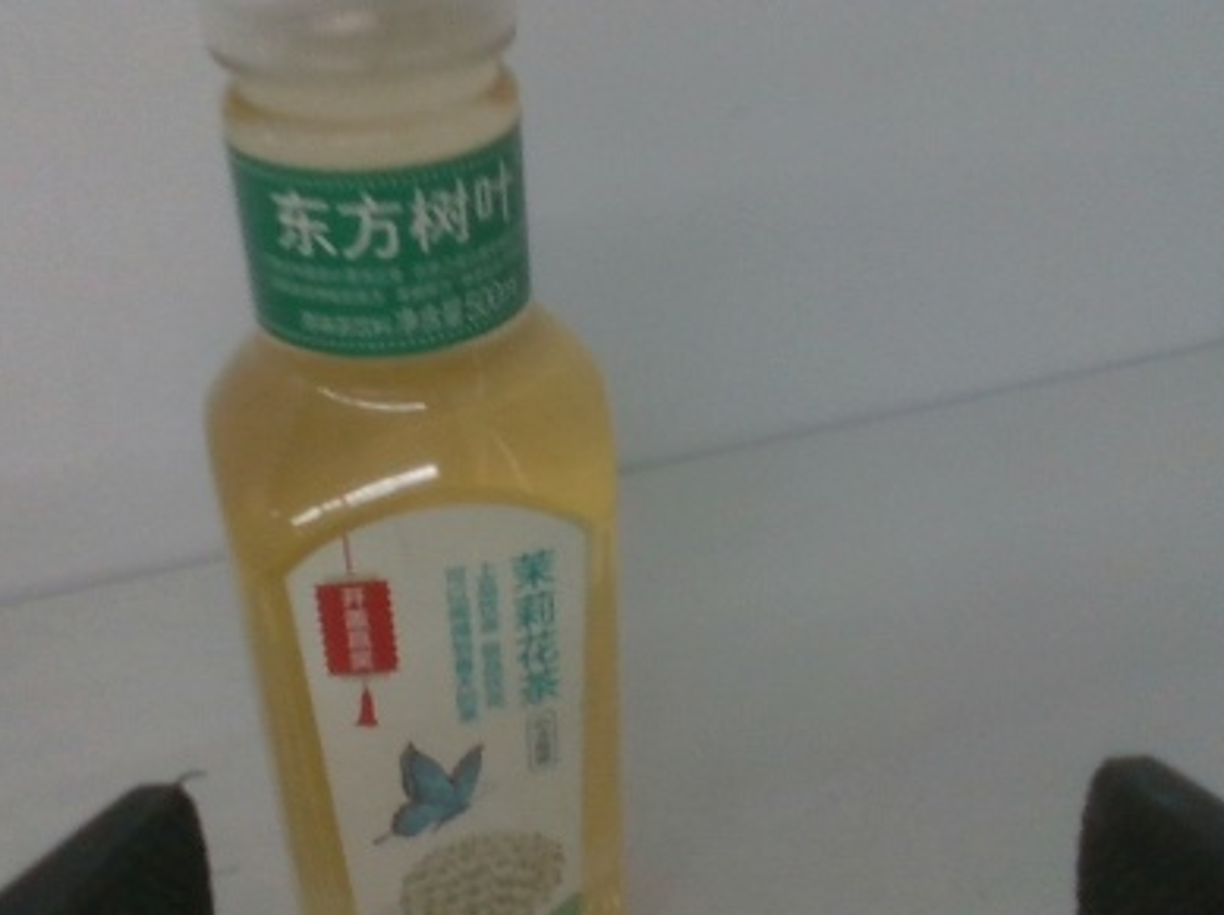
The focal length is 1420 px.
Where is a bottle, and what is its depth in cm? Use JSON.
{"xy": [407, 407], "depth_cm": 20.0}
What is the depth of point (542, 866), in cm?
25.0
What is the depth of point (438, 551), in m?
0.206
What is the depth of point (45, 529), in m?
0.400
